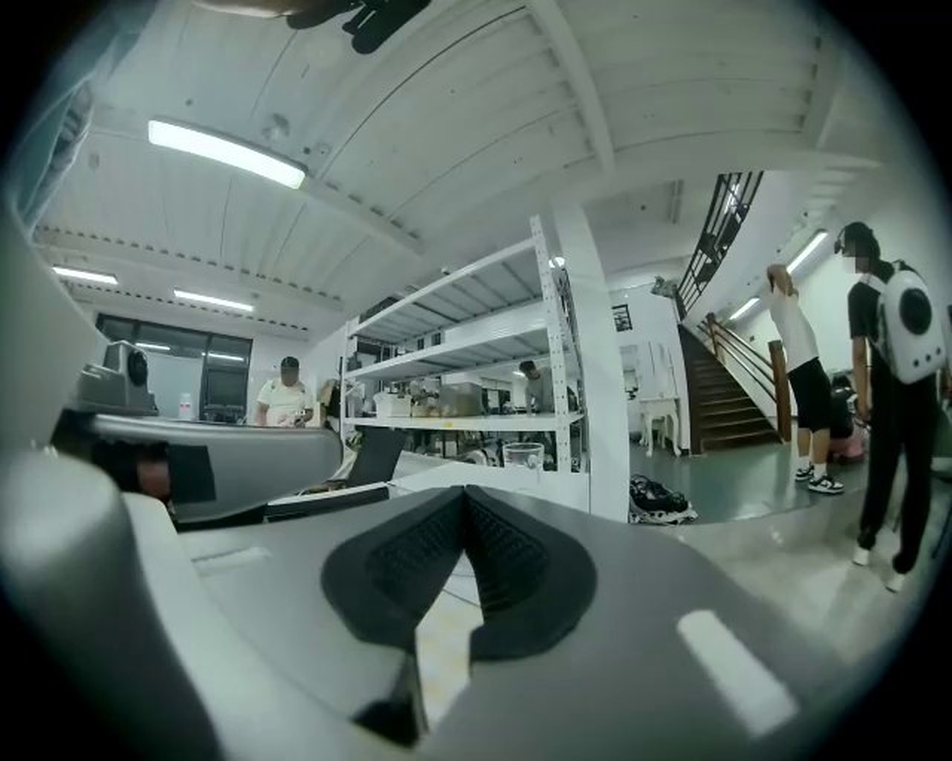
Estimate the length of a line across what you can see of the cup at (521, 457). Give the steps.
True size ≈ 7.5 cm
Endpoints: (503, 457), (543, 457)
Size in pixels = 543 - 503 = 40 px
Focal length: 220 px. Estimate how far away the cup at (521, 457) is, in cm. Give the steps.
Depth = focal length · true size / size in pixels = 220 · 7.5 / 40 = 41.2 cm
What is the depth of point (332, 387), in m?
4.23
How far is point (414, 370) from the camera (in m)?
1.81
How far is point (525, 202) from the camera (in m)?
1.52
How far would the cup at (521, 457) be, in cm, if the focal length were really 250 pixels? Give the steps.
Depth = focal length · true size / size in pixels = 250 · 7.5 / 40 = 46.9 cm
